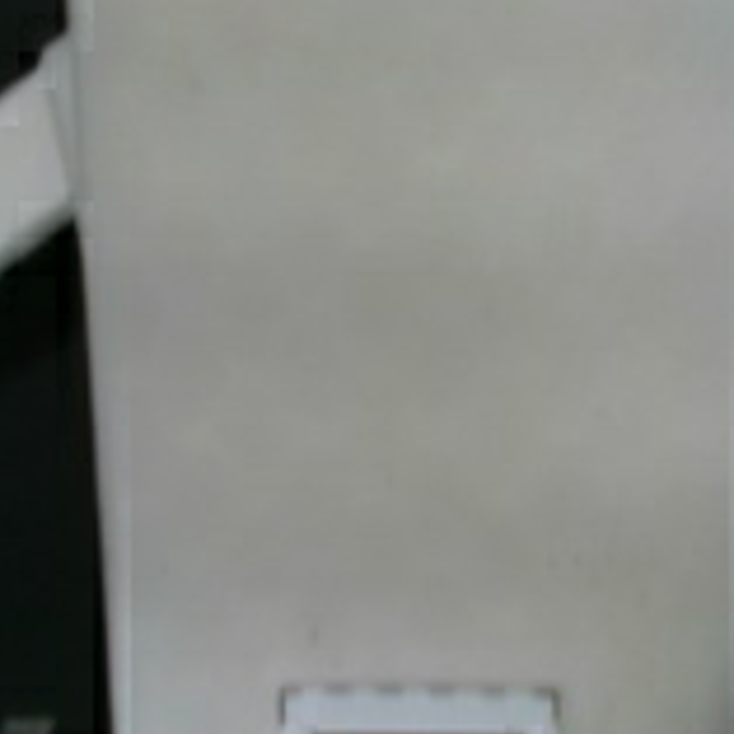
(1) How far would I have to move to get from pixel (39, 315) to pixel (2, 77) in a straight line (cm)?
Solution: about 4.3 centimeters
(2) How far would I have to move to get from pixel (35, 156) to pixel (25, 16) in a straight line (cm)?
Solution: about 4.4 centimeters
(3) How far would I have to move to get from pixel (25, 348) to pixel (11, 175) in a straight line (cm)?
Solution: about 4.5 centimeters
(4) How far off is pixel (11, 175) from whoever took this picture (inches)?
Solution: about 7.9 inches
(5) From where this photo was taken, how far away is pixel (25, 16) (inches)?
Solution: about 9.0 inches
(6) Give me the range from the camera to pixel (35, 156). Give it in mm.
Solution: about 199 millimeters
